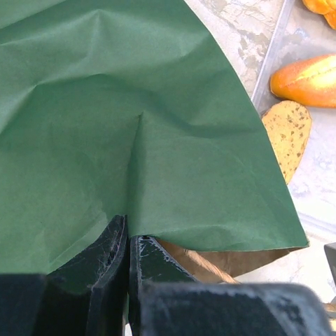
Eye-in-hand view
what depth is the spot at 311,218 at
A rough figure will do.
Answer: approximately 44 cm
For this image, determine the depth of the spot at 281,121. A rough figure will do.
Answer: approximately 39 cm
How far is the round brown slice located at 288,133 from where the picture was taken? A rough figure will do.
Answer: approximately 39 cm
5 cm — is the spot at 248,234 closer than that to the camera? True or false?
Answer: false
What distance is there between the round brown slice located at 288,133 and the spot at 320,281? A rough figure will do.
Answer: approximately 23 cm
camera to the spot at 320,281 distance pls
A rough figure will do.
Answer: approximately 45 cm
